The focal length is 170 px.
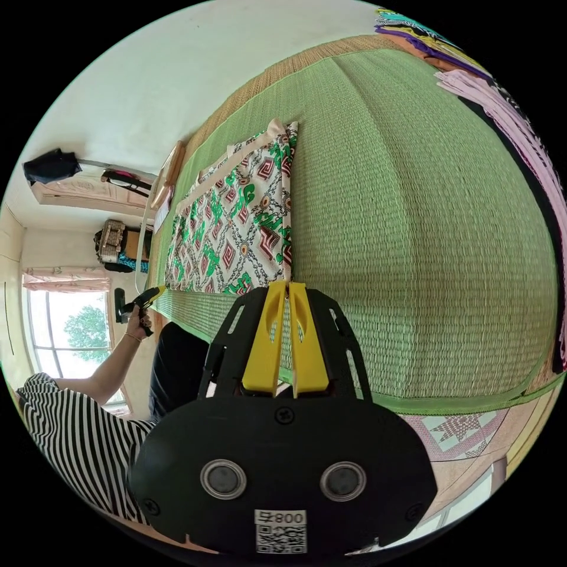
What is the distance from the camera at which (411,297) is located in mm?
123

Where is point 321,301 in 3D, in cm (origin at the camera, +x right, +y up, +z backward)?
(2.2, -0.9, -10.0)

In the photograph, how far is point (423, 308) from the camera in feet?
0.383

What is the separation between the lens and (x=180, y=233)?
45.9cm

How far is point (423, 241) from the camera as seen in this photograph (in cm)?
12.0

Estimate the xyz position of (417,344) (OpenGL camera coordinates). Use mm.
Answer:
(119, -51, -115)

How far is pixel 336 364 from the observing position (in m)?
0.067

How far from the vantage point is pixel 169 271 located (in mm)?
487

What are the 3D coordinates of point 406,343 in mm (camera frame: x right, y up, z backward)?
(110, -51, -122)

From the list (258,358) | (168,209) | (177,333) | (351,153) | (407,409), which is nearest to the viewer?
(258,358)

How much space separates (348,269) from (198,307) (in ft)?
1.073

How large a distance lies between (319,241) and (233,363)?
0.162 metres

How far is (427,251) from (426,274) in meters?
0.022

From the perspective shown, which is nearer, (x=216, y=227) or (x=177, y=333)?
(x=216, y=227)

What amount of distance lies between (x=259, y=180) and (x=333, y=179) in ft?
0.429

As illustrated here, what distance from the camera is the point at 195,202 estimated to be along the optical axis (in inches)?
16.02

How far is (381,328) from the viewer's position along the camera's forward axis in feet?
0.458

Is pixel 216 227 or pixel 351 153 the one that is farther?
pixel 216 227

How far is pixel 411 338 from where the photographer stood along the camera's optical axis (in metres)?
0.120

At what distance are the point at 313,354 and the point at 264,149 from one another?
13.47 inches

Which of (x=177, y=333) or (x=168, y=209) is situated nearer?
(x=177, y=333)

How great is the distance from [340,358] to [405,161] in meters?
0.216

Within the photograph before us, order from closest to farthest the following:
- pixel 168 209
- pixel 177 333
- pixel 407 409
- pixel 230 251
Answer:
1. pixel 407 409
2. pixel 230 251
3. pixel 177 333
4. pixel 168 209
